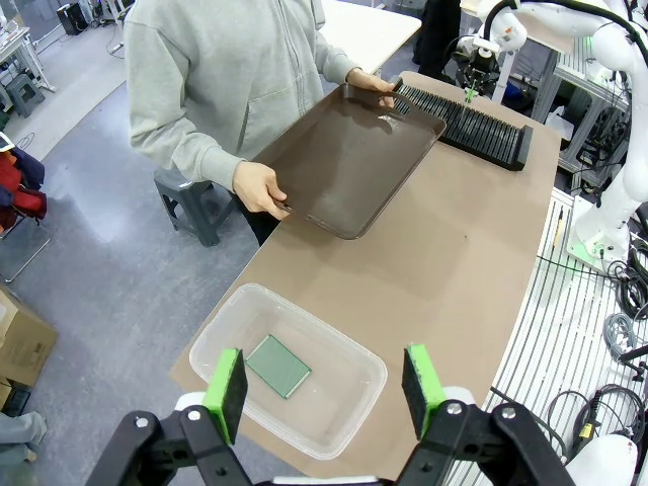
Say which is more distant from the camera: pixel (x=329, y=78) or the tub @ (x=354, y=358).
pixel (x=329, y=78)
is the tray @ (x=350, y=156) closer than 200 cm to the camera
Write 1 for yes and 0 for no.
1
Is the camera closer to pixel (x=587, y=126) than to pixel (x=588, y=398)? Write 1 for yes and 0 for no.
0
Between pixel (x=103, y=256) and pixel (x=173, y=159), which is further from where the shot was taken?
pixel (x=103, y=256)
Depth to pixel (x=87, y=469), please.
127.8 cm
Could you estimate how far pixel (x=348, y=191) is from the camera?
70.3 cm
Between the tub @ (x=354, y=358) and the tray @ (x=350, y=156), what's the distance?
41.1 cm
